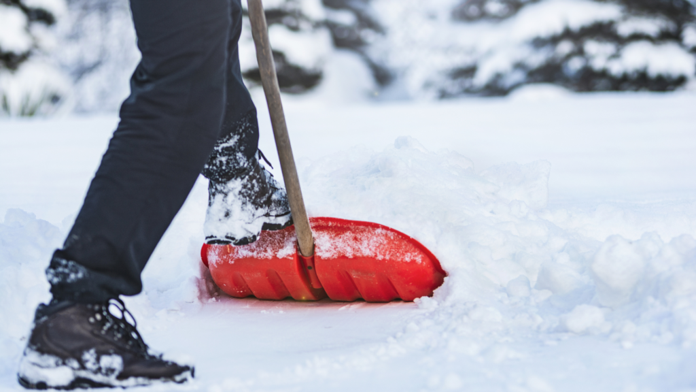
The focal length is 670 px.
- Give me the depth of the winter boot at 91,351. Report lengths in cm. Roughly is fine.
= 107
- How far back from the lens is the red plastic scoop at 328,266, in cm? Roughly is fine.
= 148
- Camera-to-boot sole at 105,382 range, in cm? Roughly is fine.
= 108
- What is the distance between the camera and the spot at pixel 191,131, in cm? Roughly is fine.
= 111
